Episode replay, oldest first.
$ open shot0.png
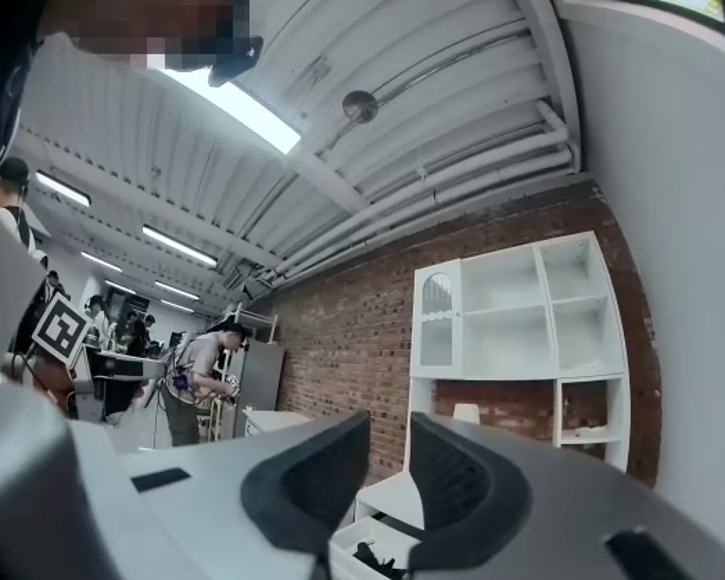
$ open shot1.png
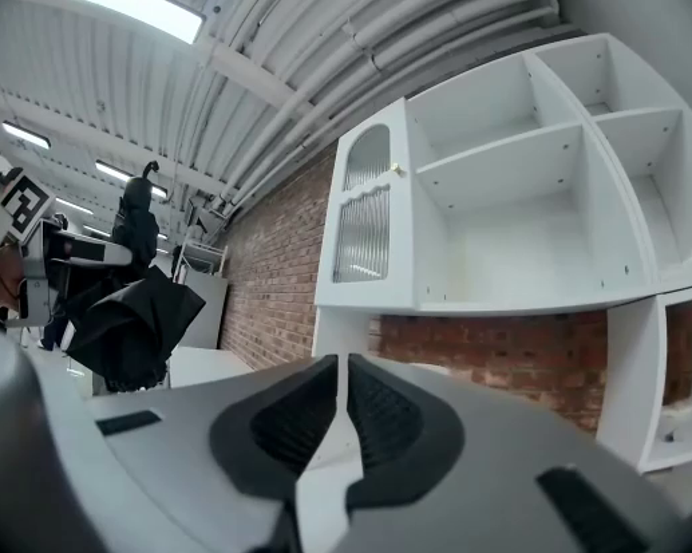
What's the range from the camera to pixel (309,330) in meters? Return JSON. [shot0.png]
{"result_m": 2.58}
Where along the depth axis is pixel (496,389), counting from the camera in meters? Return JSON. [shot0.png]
{"result_m": 0.96}
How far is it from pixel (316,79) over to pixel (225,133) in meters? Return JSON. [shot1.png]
{"result_m": 1.50}
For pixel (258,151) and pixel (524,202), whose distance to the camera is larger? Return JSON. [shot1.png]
{"result": "pixel (258,151)"}
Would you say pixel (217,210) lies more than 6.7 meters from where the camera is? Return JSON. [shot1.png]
{"result": false}
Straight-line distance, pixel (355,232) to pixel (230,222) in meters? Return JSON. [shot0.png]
{"result_m": 1.96}
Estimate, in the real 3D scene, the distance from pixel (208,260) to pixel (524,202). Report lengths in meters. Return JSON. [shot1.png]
{"result_m": 3.79}
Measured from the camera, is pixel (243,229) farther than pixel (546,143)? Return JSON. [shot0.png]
{"result": true}
